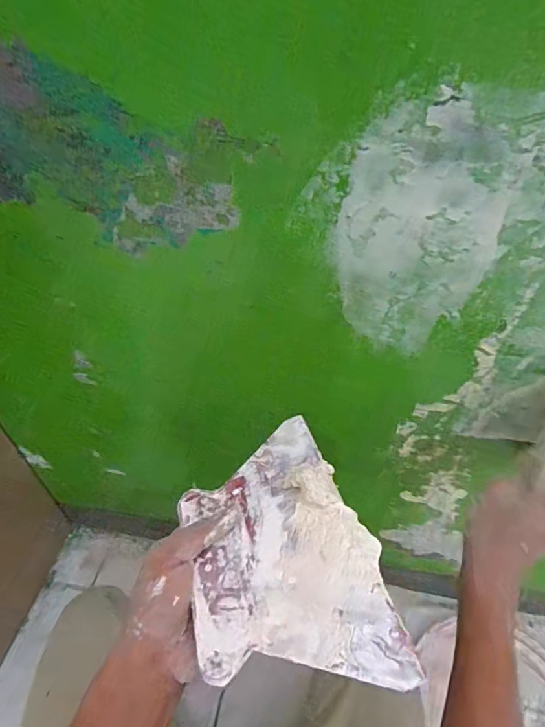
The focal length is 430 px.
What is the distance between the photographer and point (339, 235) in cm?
36.6

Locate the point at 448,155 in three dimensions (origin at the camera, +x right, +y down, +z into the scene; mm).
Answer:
(126, -149, 310)

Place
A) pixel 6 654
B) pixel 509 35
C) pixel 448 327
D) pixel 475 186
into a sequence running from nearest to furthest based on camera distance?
pixel 509 35 < pixel 475 186 < pixel 448 327 < pixel 6 654

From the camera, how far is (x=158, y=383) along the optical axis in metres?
0.982

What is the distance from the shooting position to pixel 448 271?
37.0 cm

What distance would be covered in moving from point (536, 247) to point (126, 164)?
339 mm

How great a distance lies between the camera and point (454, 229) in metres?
0.344

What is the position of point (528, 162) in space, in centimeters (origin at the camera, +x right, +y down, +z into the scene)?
(17.9, -14.0, 30.2)

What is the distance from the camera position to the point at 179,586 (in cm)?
30.6

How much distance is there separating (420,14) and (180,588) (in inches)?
15.86

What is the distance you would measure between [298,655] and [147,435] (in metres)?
0.788

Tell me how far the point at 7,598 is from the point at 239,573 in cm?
72.2

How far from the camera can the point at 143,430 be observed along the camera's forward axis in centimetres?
99.4

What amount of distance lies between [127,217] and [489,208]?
30.4 cm

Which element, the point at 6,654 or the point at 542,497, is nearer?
the point at 542,497

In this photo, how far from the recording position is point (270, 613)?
29.5 cm

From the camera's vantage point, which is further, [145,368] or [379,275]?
[145,368]

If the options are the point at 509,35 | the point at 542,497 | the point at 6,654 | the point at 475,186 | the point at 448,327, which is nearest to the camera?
the point at 509,35

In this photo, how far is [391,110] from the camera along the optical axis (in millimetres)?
296

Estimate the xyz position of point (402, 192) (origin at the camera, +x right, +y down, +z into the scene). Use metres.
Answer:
(0.100, -0.132, 0.333)

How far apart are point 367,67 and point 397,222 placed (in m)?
0.111

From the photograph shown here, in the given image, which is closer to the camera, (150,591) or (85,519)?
(150,591)

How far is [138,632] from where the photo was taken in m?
0.291
